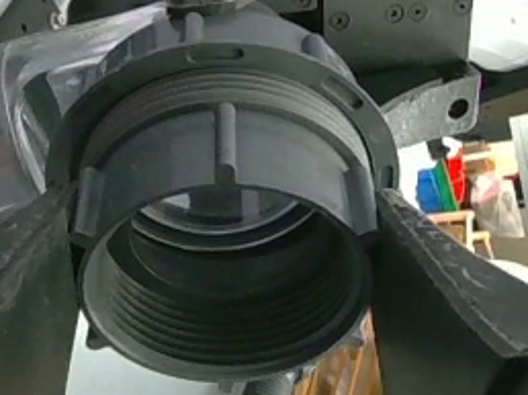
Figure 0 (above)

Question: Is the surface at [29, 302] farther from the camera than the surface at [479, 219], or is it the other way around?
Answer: The surface at [479, 219].

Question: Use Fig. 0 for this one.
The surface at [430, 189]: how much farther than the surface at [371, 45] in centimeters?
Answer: 374.9 cm.

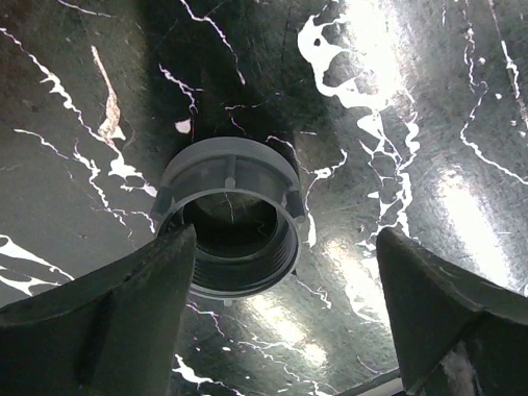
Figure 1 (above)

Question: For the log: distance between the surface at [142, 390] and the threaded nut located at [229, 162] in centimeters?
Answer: 7.1 cm.

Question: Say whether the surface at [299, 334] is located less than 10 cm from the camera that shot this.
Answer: No.

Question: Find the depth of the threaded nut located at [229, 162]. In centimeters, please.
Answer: 13.8 cm.

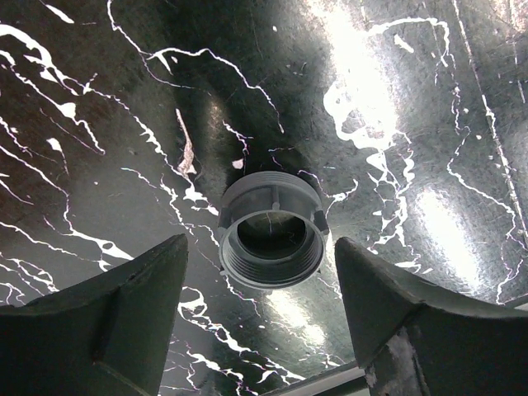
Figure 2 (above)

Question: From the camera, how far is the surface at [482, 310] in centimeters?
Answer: 6.6 cm.

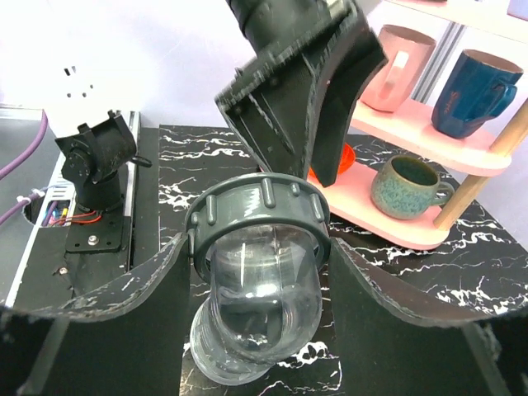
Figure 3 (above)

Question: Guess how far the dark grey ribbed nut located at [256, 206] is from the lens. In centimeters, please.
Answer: 12.1 cm.

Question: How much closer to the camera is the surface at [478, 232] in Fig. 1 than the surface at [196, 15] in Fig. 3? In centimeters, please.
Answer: 43.5 cm.

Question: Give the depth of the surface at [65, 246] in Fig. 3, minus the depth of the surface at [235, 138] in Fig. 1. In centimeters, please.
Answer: 28.7 cm.

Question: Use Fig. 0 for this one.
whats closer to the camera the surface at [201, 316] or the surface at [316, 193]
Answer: The surface at [316, 193].

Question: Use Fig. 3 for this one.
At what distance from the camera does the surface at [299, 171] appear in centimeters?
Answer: 20.5 cm.

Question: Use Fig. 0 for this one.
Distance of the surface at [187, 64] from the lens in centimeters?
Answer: 14.0 cm.

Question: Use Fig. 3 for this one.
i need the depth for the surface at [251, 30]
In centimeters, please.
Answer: 22.5 cm.

